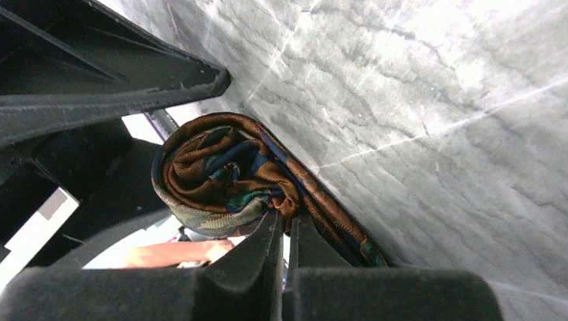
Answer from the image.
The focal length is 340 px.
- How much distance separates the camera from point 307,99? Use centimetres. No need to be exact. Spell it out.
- nine centimetres
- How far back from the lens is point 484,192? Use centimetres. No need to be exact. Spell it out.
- six centimetres
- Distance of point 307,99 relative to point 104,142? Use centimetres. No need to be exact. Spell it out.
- fifteen centimetres
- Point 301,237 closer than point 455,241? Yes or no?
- no
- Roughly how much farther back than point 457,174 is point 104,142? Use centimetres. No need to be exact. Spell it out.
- thirteen centimetres
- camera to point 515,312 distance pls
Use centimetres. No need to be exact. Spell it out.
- seven centimetres
